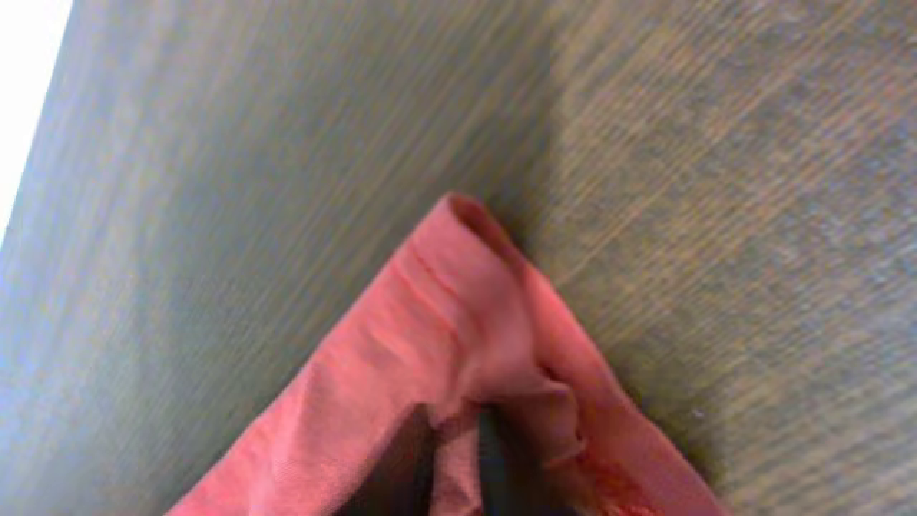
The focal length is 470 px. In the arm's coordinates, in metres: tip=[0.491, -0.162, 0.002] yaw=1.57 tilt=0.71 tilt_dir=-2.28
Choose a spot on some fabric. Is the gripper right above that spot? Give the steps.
Fabric: pixel (456, 338)
Going straight down, the gripper lands at: (466, 420)
Offset right in the image ≈ -0.003 m
Offset up in the image ≈ 0.017 m
Image right, in the arm's axes = (cos(yaw), sin(yaw)) = (cos(1.57), sin(1.57)) = (0.001, 1.000)
Image up, in the arm's axes = (-sin(yaw), cos(yaw)) = (-1.000, 0.001)
Move = offset right × image right + offset up × image up = -0.003 × (0.001, 1.000) + 0.017 × (-1.000, 0.001) = (-0.017, -0.003) m
Target = tip + move = (0.491, -0.162) + (-0.017, -0.003) = (0.474, -0.165) m
Distance to move = √((-0.017)² + (-0.003)²) = 0.017 m
Lined up (within 0.02 m)? 0.017 < 0.02, so yes
